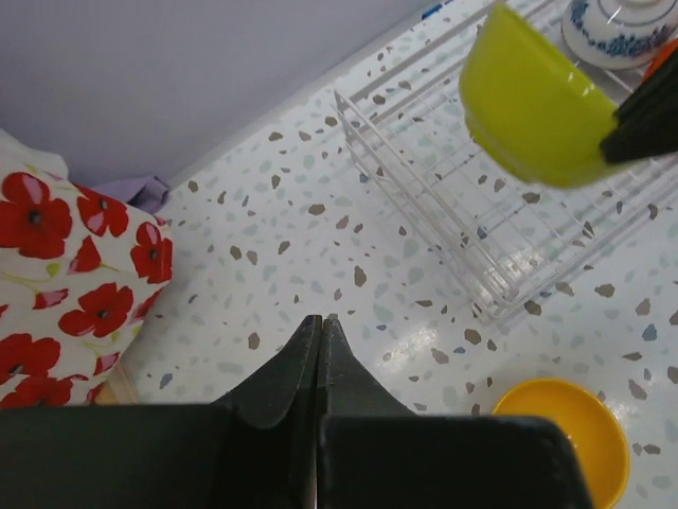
camera depth of the blue-patterned bowl near (x=625, y=25):
17 in.
